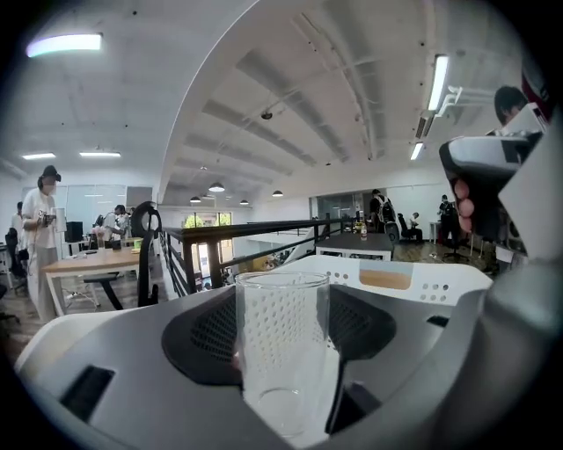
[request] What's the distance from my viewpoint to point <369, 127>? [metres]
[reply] 2.81 m
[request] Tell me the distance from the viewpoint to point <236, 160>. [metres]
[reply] 5.14 m
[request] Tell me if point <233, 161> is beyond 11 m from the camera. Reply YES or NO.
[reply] NO
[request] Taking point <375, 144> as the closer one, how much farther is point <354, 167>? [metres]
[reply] 1.51 m
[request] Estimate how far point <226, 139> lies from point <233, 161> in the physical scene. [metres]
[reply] 1.47 m
